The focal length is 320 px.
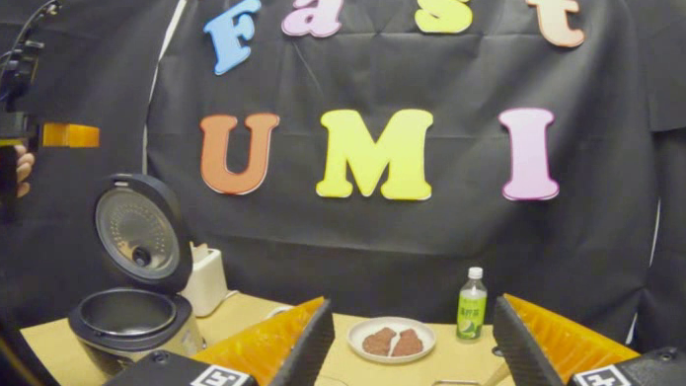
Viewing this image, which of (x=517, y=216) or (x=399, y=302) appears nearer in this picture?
(x=517, y=216)

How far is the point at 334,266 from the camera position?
0.98 meters

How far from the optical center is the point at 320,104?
999mm

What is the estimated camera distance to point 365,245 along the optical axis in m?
0.95

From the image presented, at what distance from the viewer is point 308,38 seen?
1014 mm

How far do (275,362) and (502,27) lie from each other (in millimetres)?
1127

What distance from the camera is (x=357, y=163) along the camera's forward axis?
3.160 feet

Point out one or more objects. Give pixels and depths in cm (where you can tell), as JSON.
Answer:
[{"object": "pale box", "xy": [205, 281], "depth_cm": 78.0}, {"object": "plate", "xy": [392, 341], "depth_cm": 67.1}, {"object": "open cooker", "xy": [133, 316]}]

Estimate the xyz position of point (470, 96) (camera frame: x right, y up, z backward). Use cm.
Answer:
(37.5, 33.2, -85.7)

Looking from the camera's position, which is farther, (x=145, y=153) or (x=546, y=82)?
(x=145, y=153)

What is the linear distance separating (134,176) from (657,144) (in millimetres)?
1399

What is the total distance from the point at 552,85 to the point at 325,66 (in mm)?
745

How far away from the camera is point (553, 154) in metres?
0.77

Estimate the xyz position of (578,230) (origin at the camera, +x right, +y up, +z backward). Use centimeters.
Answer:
(68.8, -13.8, -74.4)

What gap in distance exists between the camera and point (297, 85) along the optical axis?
1.02 m

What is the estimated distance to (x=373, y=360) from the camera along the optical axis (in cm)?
59.2

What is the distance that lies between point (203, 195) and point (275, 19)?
0.79 m

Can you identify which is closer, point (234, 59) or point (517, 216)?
point (517, 216)
